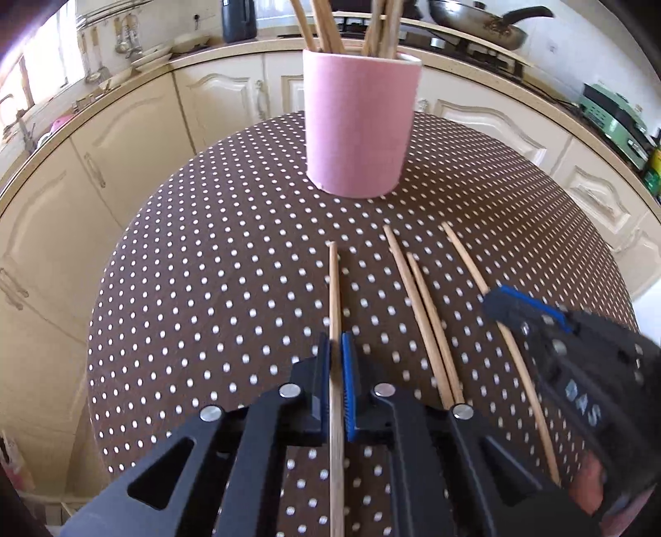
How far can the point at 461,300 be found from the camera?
14.1 centimetres

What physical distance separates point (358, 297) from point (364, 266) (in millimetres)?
22

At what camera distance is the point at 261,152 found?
22.2cm

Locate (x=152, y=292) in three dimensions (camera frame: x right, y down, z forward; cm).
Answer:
(-11.9, 1.0, 13.6)

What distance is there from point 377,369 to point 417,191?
0.508 ft

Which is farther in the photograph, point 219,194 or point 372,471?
point 219,194

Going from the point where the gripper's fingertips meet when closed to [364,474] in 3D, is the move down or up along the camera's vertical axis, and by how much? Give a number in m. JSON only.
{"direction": "down", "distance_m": 0.056}

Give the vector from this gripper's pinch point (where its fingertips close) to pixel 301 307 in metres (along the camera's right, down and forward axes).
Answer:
(-0.017, -0.018, 0.005)

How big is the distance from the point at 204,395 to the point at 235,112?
83.6cm

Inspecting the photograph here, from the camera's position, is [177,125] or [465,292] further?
[177,125]

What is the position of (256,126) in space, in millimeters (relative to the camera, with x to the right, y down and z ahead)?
(-91, -180, 256)

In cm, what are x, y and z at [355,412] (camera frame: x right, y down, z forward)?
(0.7, 4.3, 7.2)

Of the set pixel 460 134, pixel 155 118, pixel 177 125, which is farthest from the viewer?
pixel 177 125

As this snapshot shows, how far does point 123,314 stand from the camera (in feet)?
0.413

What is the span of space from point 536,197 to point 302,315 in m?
0.287

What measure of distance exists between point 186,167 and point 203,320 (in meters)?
0.178

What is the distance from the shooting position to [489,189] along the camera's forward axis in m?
0.206

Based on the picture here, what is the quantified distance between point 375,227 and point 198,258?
0.121 meters

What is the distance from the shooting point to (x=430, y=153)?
23.2 cm

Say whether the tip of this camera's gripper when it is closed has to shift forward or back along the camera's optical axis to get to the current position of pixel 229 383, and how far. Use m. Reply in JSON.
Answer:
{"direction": "back", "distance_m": 0.019}

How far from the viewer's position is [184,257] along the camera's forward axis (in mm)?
152

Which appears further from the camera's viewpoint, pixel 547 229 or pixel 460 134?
pixel 460 134

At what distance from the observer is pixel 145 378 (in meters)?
0.107

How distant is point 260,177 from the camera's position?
0.650ft

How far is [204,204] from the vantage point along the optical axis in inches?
7.08

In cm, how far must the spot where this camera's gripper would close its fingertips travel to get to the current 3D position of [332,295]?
2.6

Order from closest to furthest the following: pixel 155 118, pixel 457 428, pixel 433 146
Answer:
pixel 457 428
pixel 433 146
pixel 155 118
